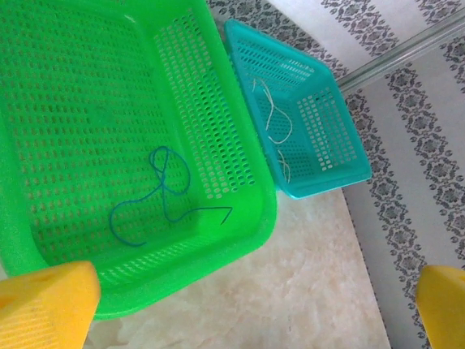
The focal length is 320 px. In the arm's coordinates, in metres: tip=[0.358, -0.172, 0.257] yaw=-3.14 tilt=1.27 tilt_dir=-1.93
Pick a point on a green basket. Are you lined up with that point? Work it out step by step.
Green basket: at (116, 71)
Spot straight below the gripper: left of the picture
Gap right in the picture ~ -0.005 m, after correcting for the viewing angle (in raw pixels, the point is right of the landing spot)
Gap up in the picture ~ 0.289 m
Picture right, in the arm's axes = (cos(yaw), sin(yaw)) = (cos(-3.14), sin(-3.14)) = (-1.000, -0.002)
Picture up, in the arm's axes = (-sin(yaw), cos(yaw)) = (0.002, -1.000)
Move = gap right * picture right + gap up * picture up = -0.005 * (-1.000, -0.002) + 0.289 * (0.002, -1.000) = (0.006, -0.289) m
Goal = tip + move = (0.358, -0.172) + (0.006, -0.289) = (0.364, -0.461) m
Distance to move = sqrt(0.006**2 + (-0.289)**2) = 0.289 m
Lined up (within 0.02 m)? 0.289 >= 0.02, so no
